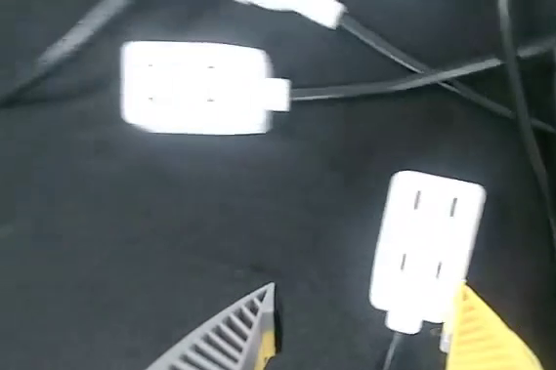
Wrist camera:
Length of the white outlet socket (longest side)?

5.7 centimetres

For my lab report, what is the width of the white outlet socket?

3.1 centimetres

Estimate the distance from the camera to the white outlet socket.

15.0 centimetres

